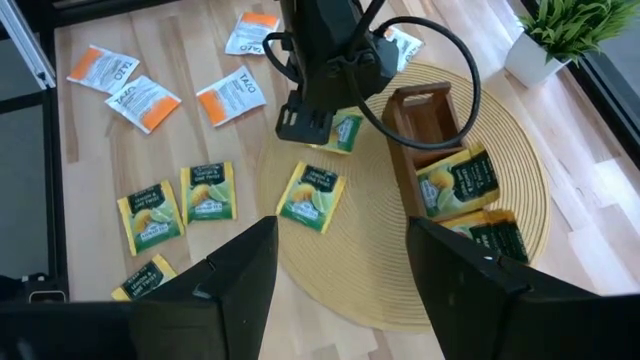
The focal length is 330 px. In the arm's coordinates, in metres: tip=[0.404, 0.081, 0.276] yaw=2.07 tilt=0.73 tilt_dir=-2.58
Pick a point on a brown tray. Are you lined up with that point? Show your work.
Brown tray: at (430, 119)
Spot straight below the gripper: (341, 281)
Gap right in the image ≈ 0.116 m
Gap up in the image ≈ 0.192 m
Image right, in the arm's axes = (cos(yaw), sin(yaw)) = (cos(2.07), sin(2.07)) = (-0.479, 0.878)
Image up, in the arm's axes = (-sin(yaw), cos(yaw)) = (-0.878, -0.479)
Move = gap right × image right + gap up × image up = 0.116 × (-0.479, 0.878) + 0.192 × (-0.878, -0.479) = (-0.224, 0.010) m
Target = tip + move = (0.404, 0.081) + (-0.224, 0.010) = (0.180, 0.091) m
Distance to move = √((-0.224)² + 0.010²) = 0.224 m
Lined up (within 0.02 m)? 0.224 ≥ 0.02, so no
